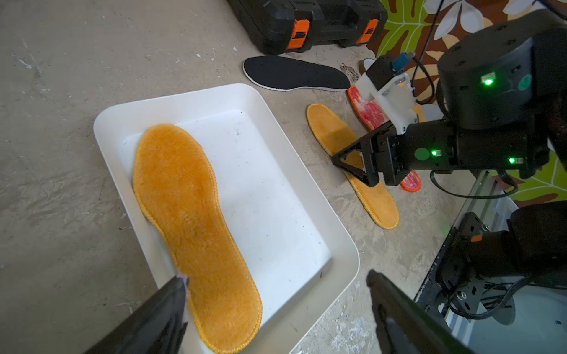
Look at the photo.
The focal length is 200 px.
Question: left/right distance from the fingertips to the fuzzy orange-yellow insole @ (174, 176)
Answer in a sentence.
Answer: The side-to-side move that centers the gripper on the fuzzy orange-yellow insole @ (174, 176) is 4.6 inches left.

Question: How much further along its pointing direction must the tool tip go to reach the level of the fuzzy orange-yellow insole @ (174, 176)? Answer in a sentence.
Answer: The fuzzy orange-yellow insole @ (174, 176) lies ahead of the gripper tips, along the gripper axis, by 5.1 inches.

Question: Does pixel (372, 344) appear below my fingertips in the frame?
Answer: Yes.

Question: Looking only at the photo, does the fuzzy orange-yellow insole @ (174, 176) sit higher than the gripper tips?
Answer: Yes.

